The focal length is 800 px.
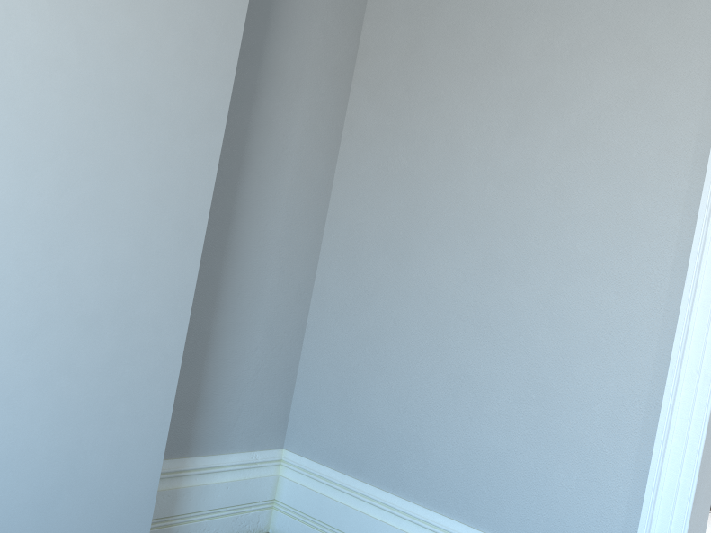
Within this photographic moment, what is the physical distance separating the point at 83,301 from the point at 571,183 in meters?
1.69

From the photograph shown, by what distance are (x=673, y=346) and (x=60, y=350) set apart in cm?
186

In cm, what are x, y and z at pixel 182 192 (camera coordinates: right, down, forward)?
(-55, -23, 251)

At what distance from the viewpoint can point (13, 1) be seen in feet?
6.55

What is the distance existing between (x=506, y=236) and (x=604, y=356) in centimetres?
56

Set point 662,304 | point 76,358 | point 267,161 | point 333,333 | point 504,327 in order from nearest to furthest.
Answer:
1. point 76,358
2. point 662,304
3. point 504,327
4. point 267,161
5. point 333,333

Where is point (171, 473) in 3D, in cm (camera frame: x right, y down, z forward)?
(-70, 78, 300)

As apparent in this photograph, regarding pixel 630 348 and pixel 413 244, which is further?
pixel 413 244

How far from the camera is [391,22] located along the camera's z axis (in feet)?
11.2

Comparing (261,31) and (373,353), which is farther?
(373,353)

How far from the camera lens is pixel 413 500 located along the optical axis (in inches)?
121

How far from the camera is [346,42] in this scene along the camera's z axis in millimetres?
3436

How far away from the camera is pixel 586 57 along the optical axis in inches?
112

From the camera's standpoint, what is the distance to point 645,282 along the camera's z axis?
8.69 ft

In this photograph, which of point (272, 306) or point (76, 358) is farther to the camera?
point (272, 306)

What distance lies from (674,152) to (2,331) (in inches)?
83.8

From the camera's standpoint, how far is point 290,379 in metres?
3.48

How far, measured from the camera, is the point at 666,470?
2529 mm

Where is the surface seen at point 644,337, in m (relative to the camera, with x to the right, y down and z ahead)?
(0.93, 0.23, 2.63)

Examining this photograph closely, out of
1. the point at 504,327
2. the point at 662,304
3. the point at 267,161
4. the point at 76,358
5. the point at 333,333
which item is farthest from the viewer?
the point at 333,333

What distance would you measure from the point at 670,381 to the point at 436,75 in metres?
1.48

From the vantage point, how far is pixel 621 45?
279 cm

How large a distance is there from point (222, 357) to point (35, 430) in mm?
993
